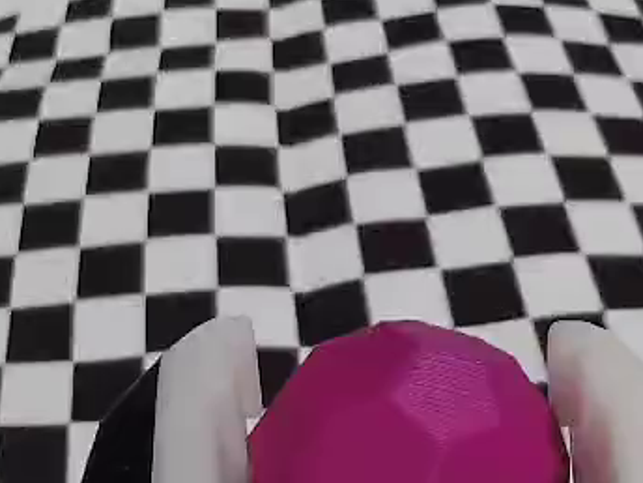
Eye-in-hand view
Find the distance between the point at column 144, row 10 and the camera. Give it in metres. 0.371 m
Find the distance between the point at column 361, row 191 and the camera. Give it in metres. 0.297 m
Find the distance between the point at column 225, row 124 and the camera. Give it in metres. 0.321 m
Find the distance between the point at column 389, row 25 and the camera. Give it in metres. 0.355 m
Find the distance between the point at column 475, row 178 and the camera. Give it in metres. 0.297 m
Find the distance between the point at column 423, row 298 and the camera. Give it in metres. 0.267 m
